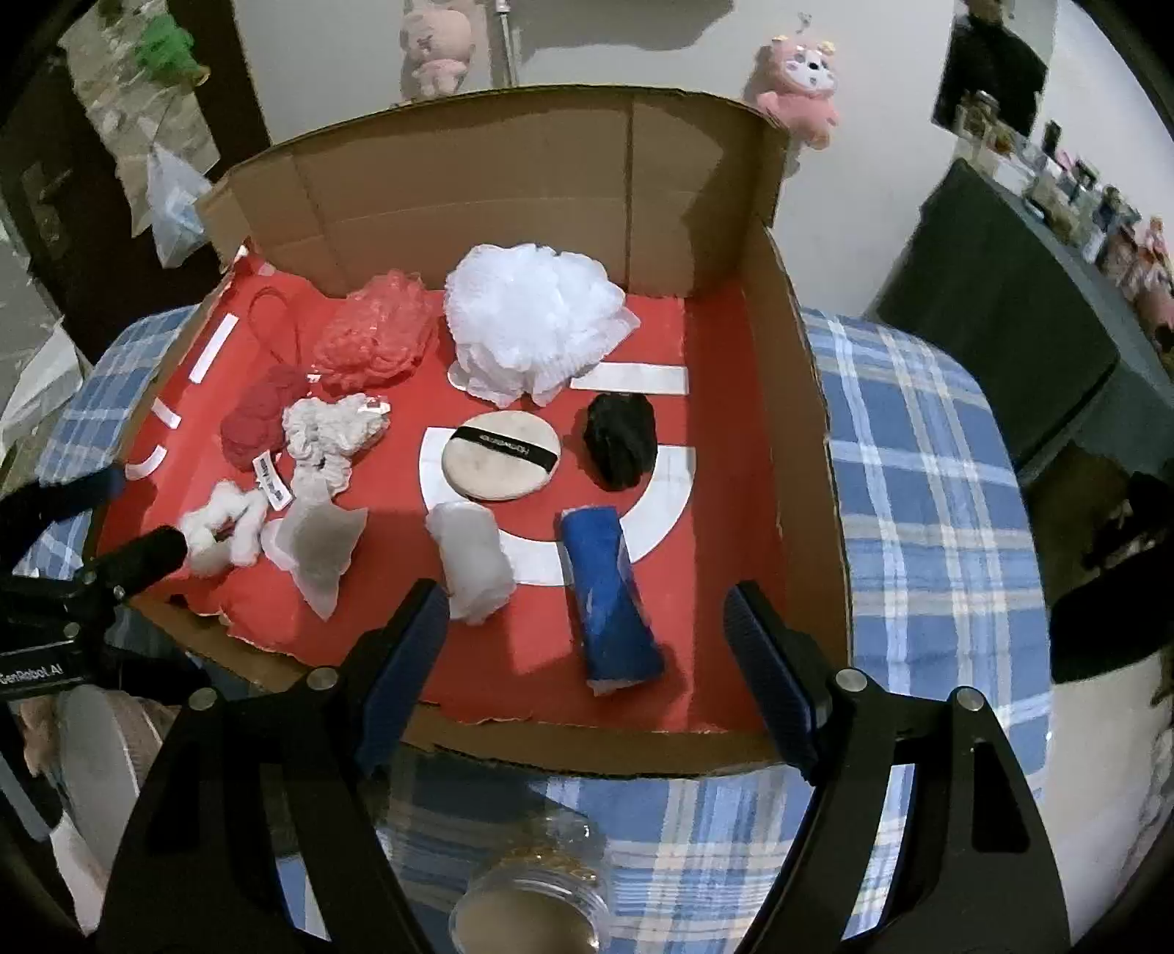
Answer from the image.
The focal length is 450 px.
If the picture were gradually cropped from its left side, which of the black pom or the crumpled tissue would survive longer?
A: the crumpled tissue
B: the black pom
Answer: B: the black pom
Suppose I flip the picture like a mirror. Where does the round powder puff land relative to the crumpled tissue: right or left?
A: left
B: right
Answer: A: left
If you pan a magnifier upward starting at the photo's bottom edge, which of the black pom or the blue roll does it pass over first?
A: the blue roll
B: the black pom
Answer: A: the blue roll
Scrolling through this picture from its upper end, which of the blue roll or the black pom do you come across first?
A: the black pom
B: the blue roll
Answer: A: the black pom
